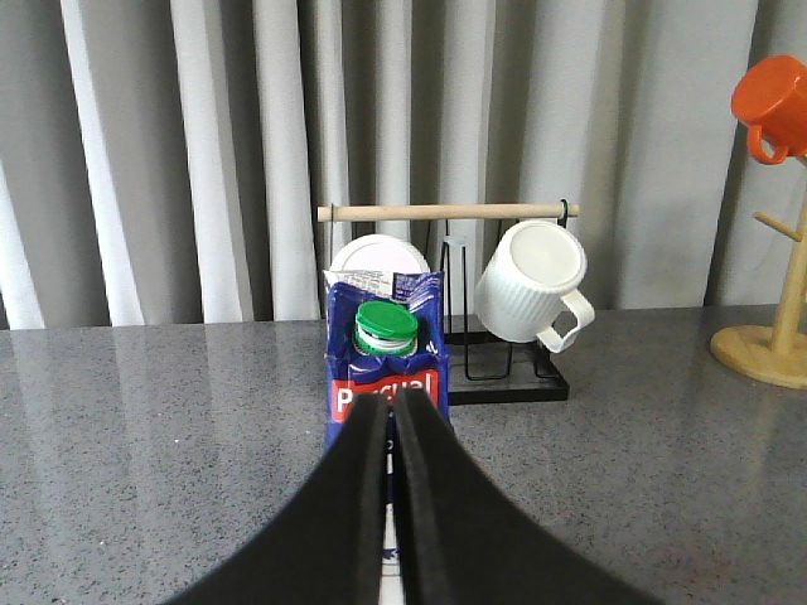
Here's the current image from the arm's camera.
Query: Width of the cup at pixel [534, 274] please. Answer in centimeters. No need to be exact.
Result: 10 cm
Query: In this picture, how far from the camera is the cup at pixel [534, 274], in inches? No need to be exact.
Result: 21 in
